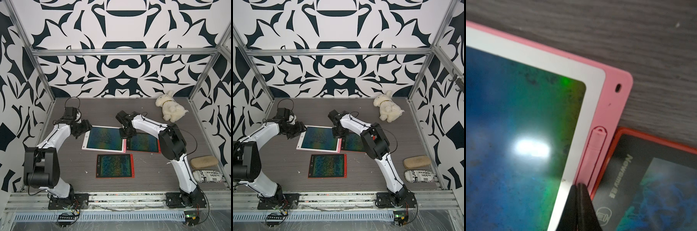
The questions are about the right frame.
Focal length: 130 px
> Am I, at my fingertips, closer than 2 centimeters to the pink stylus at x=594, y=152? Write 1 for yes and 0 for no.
0
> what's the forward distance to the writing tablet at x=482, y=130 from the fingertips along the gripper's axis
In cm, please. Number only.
0.7
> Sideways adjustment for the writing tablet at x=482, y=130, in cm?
left 6.4
